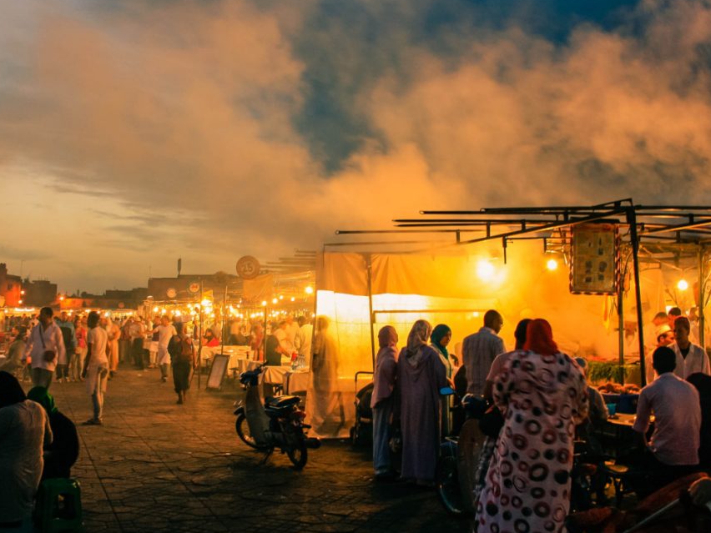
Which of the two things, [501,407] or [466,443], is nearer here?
[501,407]

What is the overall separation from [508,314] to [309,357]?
4.13m

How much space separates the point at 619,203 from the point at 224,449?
6977 mm

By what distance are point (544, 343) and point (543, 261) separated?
32.1 feet

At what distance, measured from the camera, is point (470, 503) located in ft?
24.5

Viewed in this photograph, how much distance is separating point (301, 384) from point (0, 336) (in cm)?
2382

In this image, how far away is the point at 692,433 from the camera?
645cm

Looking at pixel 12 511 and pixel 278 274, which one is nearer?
pixel 12 511

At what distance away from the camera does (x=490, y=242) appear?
14.6 meters

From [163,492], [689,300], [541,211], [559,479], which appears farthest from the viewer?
[689,300]

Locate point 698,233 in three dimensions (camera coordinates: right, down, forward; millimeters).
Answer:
(7764, -736, 16732)

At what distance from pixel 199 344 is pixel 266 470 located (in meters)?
15.8

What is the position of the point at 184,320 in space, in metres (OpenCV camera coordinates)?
(-9.56, 3.02, 41.31)

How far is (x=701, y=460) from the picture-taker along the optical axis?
6725 mm

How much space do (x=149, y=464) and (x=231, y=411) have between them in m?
6.48

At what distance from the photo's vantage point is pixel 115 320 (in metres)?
44.7

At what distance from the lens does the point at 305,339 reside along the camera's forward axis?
1800 centimetres

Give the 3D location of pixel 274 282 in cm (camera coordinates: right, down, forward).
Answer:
(-259, 51, 2357)

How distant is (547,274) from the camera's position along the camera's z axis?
14835 millimetres

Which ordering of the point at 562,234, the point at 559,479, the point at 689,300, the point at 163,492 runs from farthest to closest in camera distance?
the point at 689,300
the point at 562,234
the point at 163,492
the point at 559,479

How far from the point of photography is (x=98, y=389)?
44.8 feet

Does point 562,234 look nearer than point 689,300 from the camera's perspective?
Yes

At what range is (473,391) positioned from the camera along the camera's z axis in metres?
9.40
